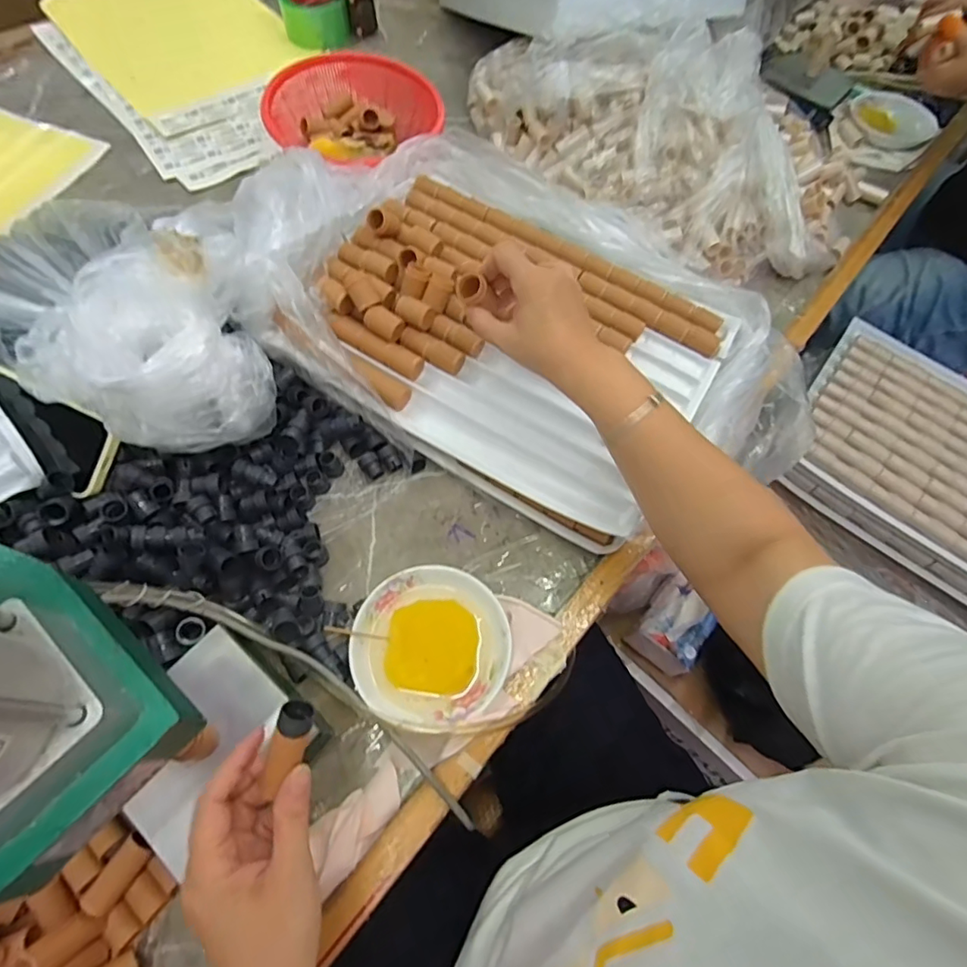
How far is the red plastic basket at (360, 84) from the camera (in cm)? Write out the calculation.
Endpoints: (259, 109), (442, 100)
Actual span ≈ 25.3 cm
Span in pixels = √((442 - 259)² + (109 - 100)²) = 183 px
Focal length ≈ 530 px
Distance = focal length · actual span / span in pixels = 530 · 25.3 / 183 = 73.3 cm
